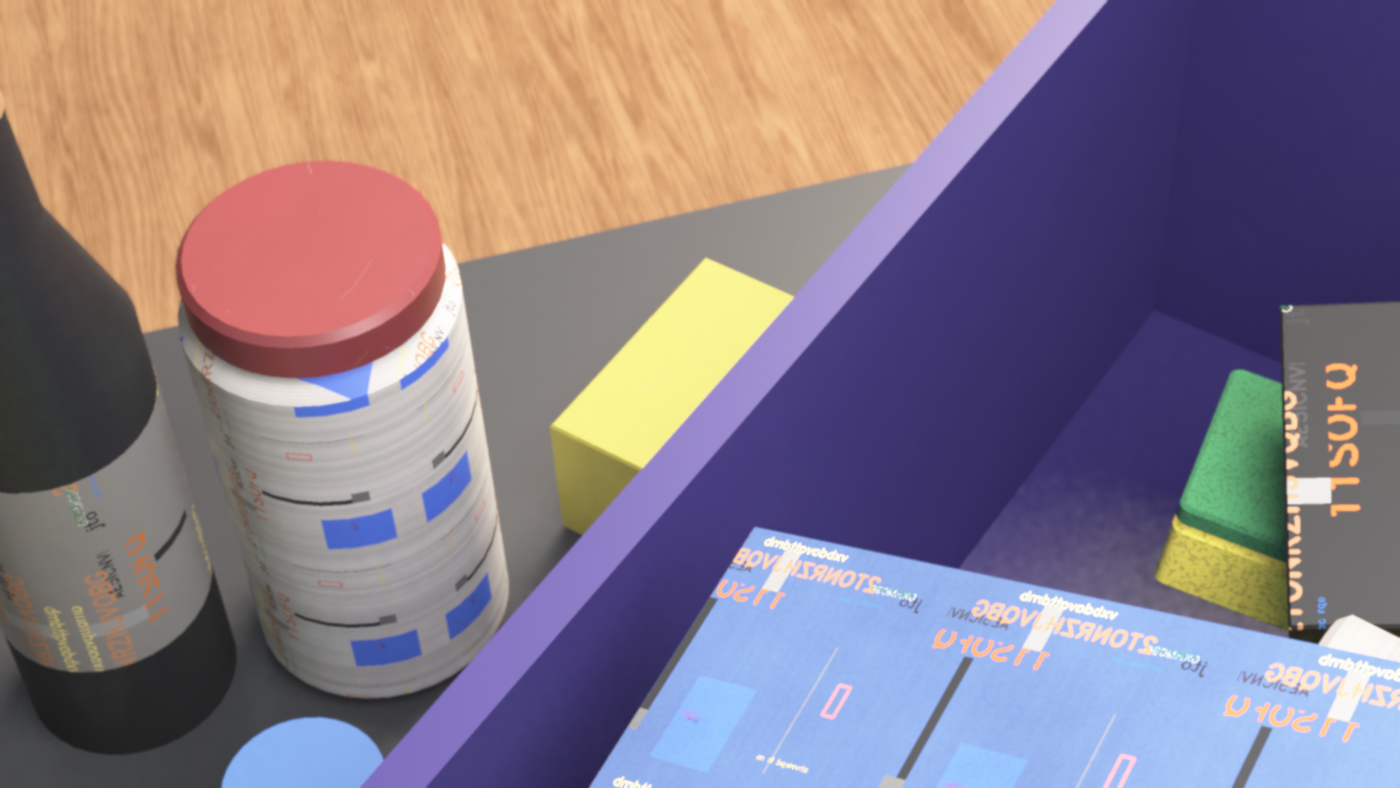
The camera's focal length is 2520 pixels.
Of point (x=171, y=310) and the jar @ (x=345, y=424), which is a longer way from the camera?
point (x=171, y=310)
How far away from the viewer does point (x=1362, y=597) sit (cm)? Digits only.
57.1
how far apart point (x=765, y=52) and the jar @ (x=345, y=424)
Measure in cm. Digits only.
123.8
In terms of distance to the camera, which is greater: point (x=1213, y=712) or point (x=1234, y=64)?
point (x=1234, y=64)
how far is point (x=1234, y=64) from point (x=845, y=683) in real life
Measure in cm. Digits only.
30.9
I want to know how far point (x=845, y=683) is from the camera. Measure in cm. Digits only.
48.3
